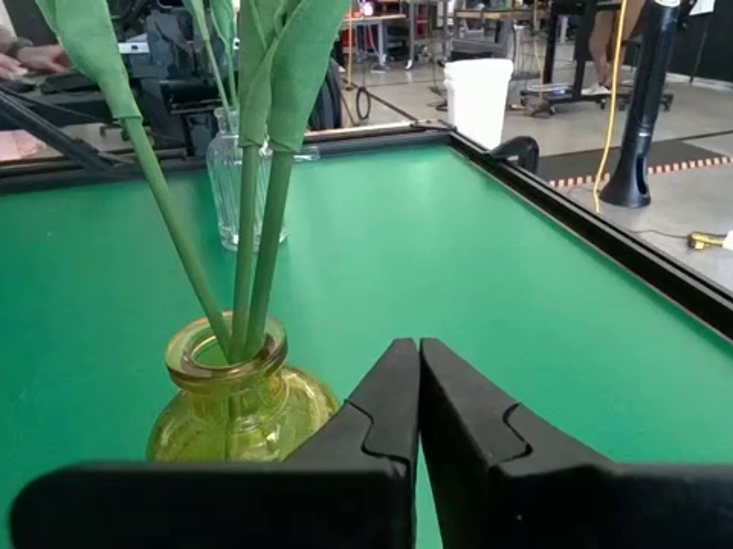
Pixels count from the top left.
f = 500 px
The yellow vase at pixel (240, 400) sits 14.1cm from the camera.
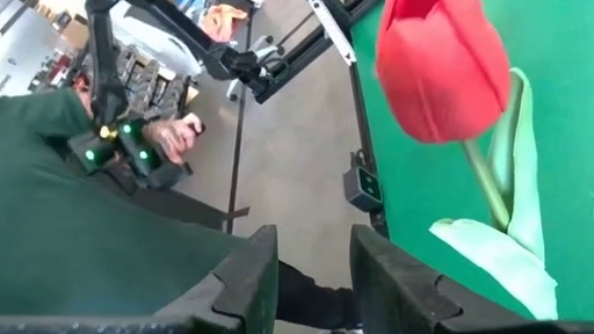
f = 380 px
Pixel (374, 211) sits 50.5cm from the camera.
